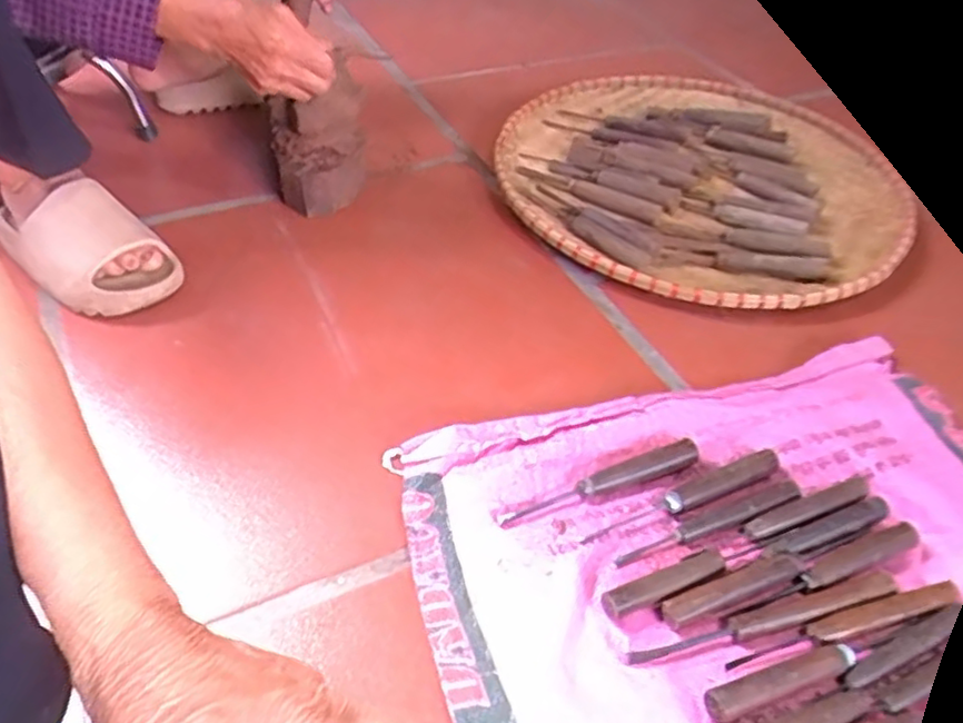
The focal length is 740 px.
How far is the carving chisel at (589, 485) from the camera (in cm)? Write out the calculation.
Edges: (498, 521), (698, 450)
Real size ≈ 17.0 cm
Size in pixels = √((698 - 498)² + (521 - 450)²) = 212 px
Distance = focal length × real size / size in pixels = 740 × 17.0 / 212 = 59.3 cm
